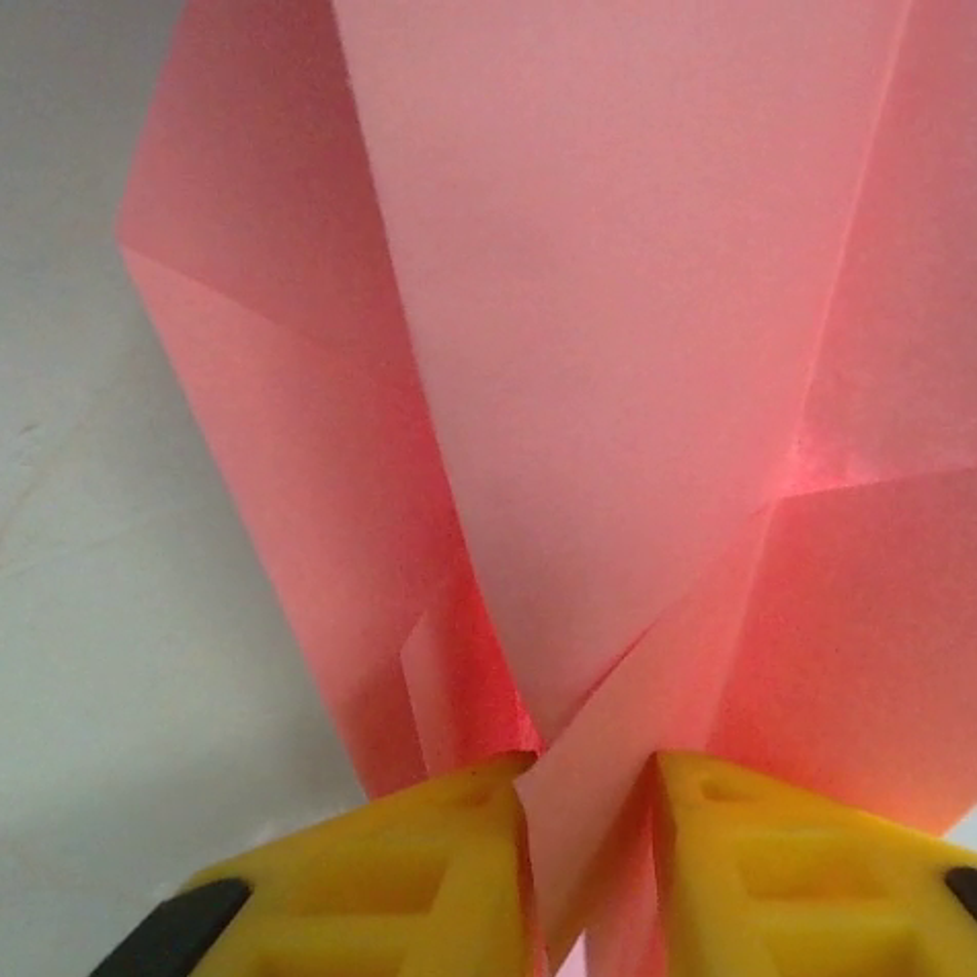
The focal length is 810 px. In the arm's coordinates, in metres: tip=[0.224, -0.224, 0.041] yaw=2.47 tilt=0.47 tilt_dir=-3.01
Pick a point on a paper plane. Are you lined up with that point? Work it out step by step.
Paper plane: pixel (624, 308)
Going straight down, the gripper lands at: (597, 791)
Gap right in the picture ≈ -0.002 m
Gap up in the picture ≈ 0.053 m
Picture right, in the arm's axes = (cos(yaw), sin(yaw)) = (cos(2.47), sin(2.47)) = (-0.783, 0.622)
Picture up, in the arm's axes = (-sin(yaw), cos(yaw)) = (-0.622, -0.783)
Move = gap right × picture right + gap up × picture up = -0.002 × (-0.783, 0.622) + 0.053 × (-0.622, -0.783) = (-0.031, -0.043) m
New position = tip + move = (0.224, -0.224) + (-0.031, -0.043) = (0.193, -0.267) m
Distance to move = √((-0.031)² + (-0.043)²) = 0.053 m
Lined up (within 0.02 m)? 0.053 ≥ 0.02, so no
